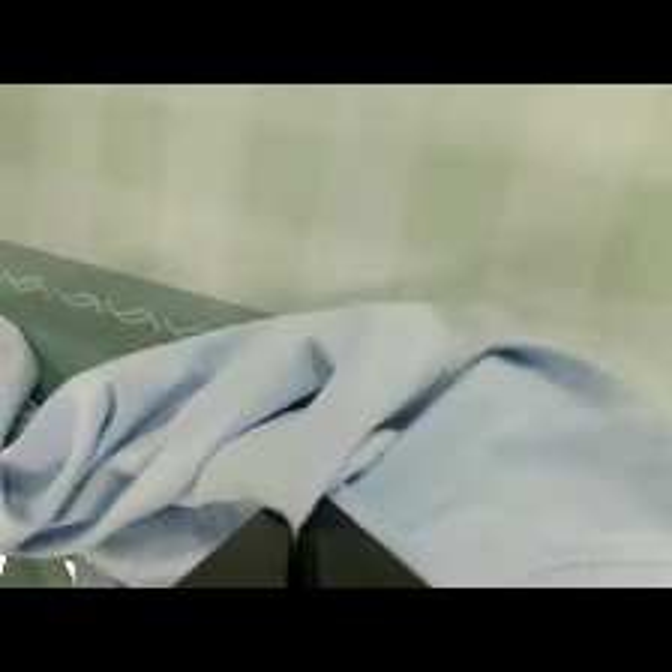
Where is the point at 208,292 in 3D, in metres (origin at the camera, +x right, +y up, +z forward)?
(-0.039, 0.039, 0.327)

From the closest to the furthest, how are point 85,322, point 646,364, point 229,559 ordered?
point 229,559
point 646,364
point 85,322

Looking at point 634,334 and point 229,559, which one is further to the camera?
point 634,334

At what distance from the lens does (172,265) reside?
13.11 inches

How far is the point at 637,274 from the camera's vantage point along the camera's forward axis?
0.827 ft

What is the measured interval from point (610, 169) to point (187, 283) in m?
0.19

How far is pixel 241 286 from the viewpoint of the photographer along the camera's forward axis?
0.32m

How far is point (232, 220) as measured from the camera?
315 millimetres

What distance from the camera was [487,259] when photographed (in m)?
0.27

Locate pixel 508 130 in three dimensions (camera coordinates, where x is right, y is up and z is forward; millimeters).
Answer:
(82, 92, 260)

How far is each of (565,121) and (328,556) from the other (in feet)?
0.63

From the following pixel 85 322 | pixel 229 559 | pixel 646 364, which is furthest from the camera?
pixel 85 322

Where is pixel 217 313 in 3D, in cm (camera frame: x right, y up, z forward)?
(-3.5, 2.9, 32.6)

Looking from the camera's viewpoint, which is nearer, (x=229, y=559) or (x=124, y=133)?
(x=229, y=559)

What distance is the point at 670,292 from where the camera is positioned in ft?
0.82

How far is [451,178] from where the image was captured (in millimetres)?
272

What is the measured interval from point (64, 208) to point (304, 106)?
14.0 cm

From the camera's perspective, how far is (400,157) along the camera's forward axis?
0.28 metres

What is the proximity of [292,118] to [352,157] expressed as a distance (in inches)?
1.27

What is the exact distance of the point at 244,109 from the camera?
302 millimetres

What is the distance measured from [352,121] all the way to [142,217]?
0.11m

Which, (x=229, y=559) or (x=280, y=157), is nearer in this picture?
(x=229, y=559)

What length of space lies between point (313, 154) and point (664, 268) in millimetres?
144
